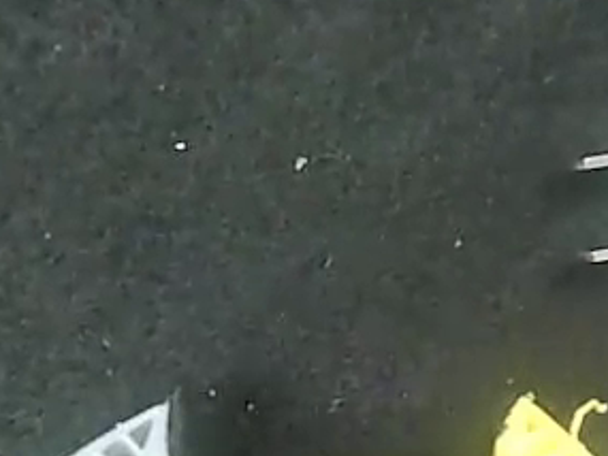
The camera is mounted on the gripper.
At what distance from the camera does the spot at (440, 169) appear? [millimeters]
Roughly 139 mm from the viewpoint.
Can you tell how far the spot at (289, 28) is from the camera? [millimeters]
The camera is 135 mm from the spot at (289, 28).
how far between the spot at (60, 214) and the spot at (376, 359)
[millimeters]
Approximately 49 mm.
The spot at (182, 327) — depth? [millimeters]
I'd estimate 135 mm.
